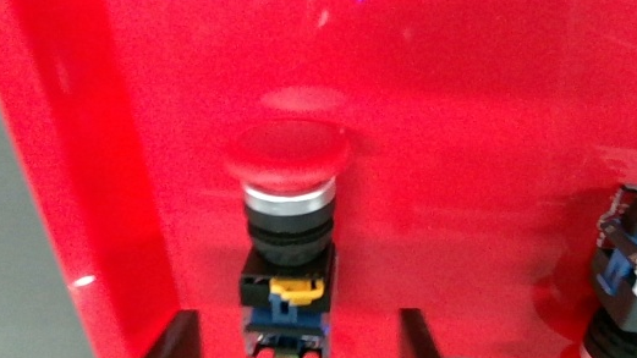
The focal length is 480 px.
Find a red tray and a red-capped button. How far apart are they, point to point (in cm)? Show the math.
Red tray: at (506, 38), depth ≈ 14.1 cm
Red-capped button: at (286, 157), depth ≈ 13.9 cm
Offset in the image plane ≈ 7.5 cm
Depth offset = 14.1 - 13.9 = 0.2 cm
Distance = √(offset in the image plane² + depth offset²) = √(7.5² + 0.2²) = 7.5 cm
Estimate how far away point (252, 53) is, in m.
0.150
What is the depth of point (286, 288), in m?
0.146
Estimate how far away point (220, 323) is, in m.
0.208
